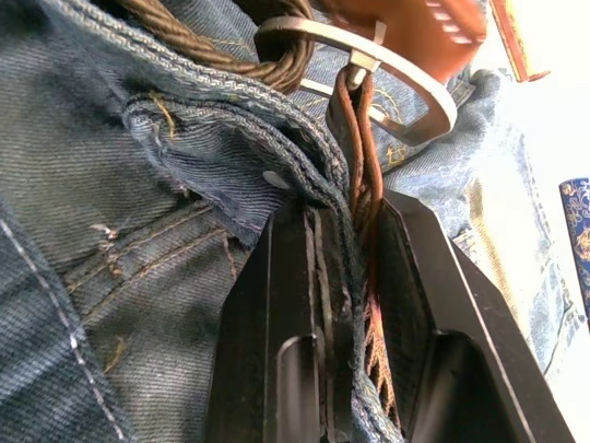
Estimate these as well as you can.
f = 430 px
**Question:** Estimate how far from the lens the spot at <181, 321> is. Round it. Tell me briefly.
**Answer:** Close to 4 inches.

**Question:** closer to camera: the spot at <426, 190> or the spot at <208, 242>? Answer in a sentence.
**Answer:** The closer one is the spot at <208, 242>.

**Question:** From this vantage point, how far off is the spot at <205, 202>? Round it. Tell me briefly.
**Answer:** Roughly 5 inches from the viewpoint.

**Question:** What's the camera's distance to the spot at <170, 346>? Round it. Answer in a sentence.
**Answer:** It's about 4 inches away.

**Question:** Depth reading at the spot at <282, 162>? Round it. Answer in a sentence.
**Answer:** I'd estimate 3 inches.

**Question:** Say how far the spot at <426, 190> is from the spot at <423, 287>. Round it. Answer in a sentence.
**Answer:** The distance is about 7 inches.

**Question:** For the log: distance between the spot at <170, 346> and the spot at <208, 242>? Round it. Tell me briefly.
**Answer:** About 1 inch, straight-line.

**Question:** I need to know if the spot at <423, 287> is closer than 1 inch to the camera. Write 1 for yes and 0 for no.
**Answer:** 0

